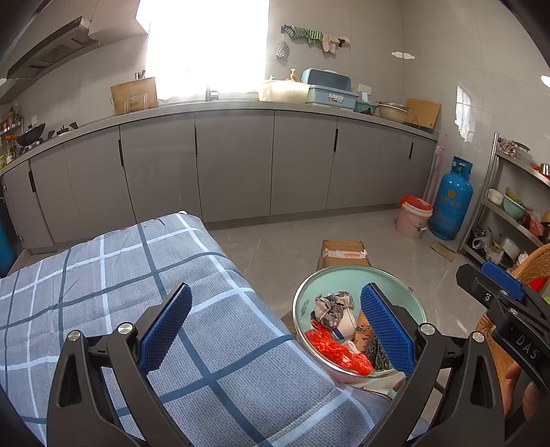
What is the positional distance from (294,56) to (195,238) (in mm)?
1688

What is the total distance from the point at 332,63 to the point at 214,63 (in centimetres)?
99.9

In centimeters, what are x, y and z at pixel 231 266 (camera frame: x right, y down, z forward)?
(-7.7, 7.2, 36.2)

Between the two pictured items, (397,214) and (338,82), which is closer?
(338,82)

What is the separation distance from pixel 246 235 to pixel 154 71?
142.2cm

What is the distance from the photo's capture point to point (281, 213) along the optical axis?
138.6cm

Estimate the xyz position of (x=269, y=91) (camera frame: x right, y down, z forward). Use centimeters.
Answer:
(-3.3, -74.8, 101.6)

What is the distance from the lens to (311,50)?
1.311m

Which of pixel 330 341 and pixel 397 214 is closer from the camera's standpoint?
pixel 330 341

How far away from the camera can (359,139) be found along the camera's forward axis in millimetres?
1260

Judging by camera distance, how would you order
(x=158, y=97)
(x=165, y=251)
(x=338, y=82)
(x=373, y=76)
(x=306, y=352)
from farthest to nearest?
1. (x=373, y=76)
2. (x=338, y=82)
3. (x=158, y=97)
4. (x=165, y=251)
5. (x=306, y=352)

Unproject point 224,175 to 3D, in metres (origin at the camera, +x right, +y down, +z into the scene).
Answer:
(-0.283, -0.282, 1.134)

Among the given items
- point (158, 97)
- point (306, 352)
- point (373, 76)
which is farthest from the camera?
point (373, 76)

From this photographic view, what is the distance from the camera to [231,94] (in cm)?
135.7

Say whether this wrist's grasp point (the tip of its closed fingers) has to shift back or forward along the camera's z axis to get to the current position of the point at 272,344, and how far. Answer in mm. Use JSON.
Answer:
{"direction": "forward", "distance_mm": 97}

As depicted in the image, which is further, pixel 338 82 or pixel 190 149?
pixel 338 82

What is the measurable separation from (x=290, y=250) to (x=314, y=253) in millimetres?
135

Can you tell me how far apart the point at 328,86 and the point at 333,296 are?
5.113 ft

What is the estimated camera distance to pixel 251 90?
54.55 inches

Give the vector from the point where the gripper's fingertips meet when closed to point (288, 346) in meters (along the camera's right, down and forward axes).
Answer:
(0.016, 0.109, 0.095)

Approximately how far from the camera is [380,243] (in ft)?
4.222

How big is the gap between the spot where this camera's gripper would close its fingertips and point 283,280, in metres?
0.909

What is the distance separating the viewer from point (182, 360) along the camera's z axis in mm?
199

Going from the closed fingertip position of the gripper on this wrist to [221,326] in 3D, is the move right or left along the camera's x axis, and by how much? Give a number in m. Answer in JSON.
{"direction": "left", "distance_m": 0.070}

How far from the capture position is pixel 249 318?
262 mm

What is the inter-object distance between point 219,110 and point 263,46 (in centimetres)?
87.6

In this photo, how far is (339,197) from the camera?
1462mm
